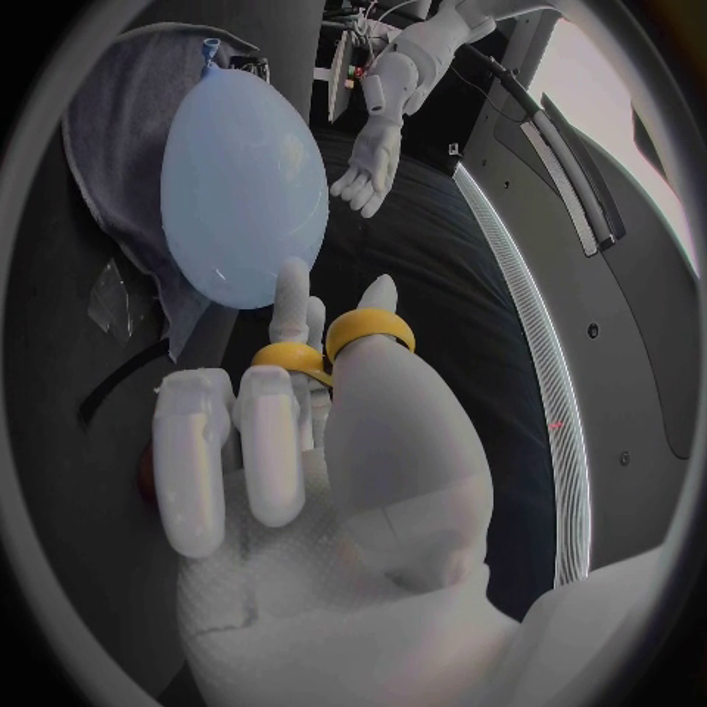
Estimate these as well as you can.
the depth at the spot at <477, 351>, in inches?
The spot at <477, 351> sits about 40.5 inches away.
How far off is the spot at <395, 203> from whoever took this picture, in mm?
Estimated at 1367 millimeters.
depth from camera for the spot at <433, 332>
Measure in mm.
Somewhere near 976 millimeters.
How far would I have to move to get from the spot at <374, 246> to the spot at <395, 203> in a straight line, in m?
Somewhere around 0.565 meters.
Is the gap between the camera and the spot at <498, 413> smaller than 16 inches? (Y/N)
N
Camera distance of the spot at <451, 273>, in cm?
Its depth is about 123.0 centimeters.
